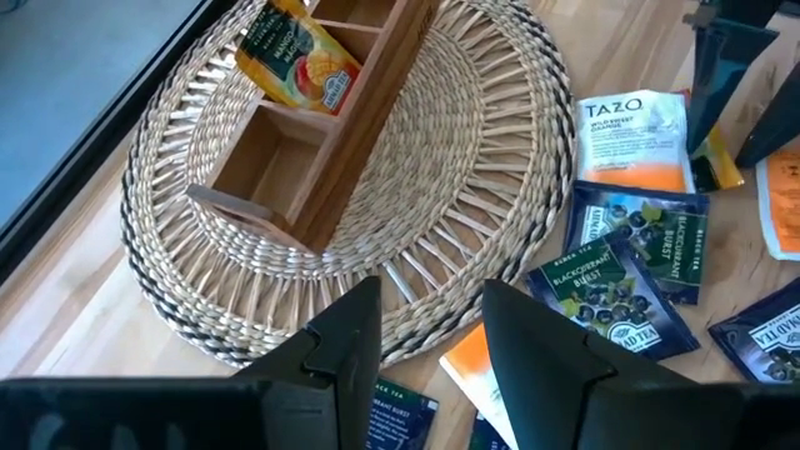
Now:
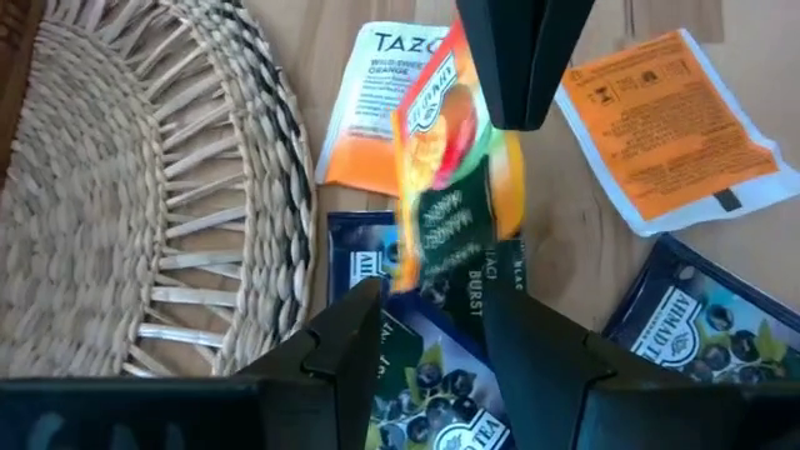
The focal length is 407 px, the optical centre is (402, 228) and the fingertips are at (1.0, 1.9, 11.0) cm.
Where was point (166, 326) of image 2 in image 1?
[461, 215]
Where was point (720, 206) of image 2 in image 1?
out of view
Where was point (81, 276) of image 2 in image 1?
[422, 172]
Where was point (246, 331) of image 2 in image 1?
[509, 233]
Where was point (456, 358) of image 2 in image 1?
[642, 289]
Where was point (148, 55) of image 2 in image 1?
[488, 63]
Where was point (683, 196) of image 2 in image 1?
out of view
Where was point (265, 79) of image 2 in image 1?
[561, 98]
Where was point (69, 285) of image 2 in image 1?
[413, 174]
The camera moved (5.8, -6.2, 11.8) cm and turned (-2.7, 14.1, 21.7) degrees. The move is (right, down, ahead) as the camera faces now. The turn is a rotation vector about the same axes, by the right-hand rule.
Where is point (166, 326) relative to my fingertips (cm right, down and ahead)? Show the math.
In image 1: (461, 215)
Lens distortion: small
Without the rotation = (461, 215) rotated by (2.7, -14.1, -21.7) degrees = (350, 194)
Parallax in x = 350 - 166 = 184 px
Pixels from centre = 350 - 402 = -52 px
Depth = (focal length · move right - pixels from centre · move ahead) / parallax = (407 · 5.8 - (-52) · 11.8) / 184 = (2360.6 - (-613.6)) / 184 = 2974.2 / 184 = 16.2 cm
Right of the camera ≈ -9.6 cm
Down from the camera ≈ 3.9 cm
From the fingertips = (right, down, depth) - fingertips = (-9.6, 3.9, 16.2) - (1.0, 1.9, 11.0) = (-10.6, 2.0, 5.2) cm
Would the fingertips close on that exact spot? no
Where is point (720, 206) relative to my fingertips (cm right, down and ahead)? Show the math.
In image 1: out of view, so can't triangulate
Depth ≈ 14.2 cm
Right of the camera ≈ 11.3 cm
Down from the camera ≈ -0.8 cm
From the fingertips = (right, down, depth) - fingertips = (11.3, -0.8, 14.2) - (1.0, 1.9, 11.0) = (10.3, -2.7, 3.2) cm
Would the fingertips close on that exact spot? no
